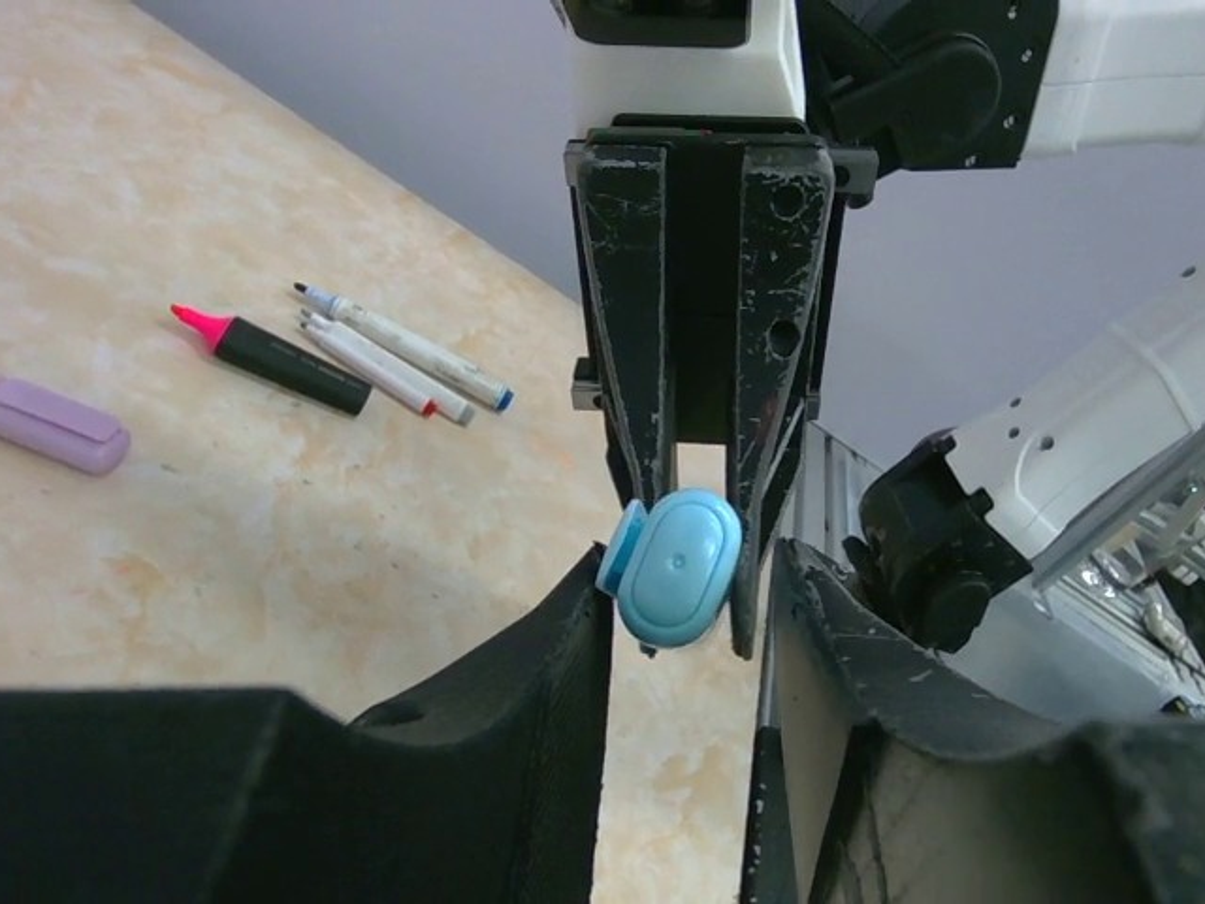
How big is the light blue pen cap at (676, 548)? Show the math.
Actual size ≈ 2.2 cm
Edges: (637, 639), (701, 493)
Size in pixels = √((701 − 637)² + (639 − 493)²) = 159 px
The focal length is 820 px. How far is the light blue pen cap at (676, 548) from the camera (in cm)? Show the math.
Depth = focal length × actual size / size in pixels = 820 × 2.2 / 159 = 11.3 cm
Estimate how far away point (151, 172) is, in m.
0.48
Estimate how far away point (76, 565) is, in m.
0.29
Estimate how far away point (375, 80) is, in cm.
67.8
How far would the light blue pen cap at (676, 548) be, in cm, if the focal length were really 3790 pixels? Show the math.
Depth = focal length × actual size / size in pixels = 3790 × 2.2 / 159 = 52.4 cm
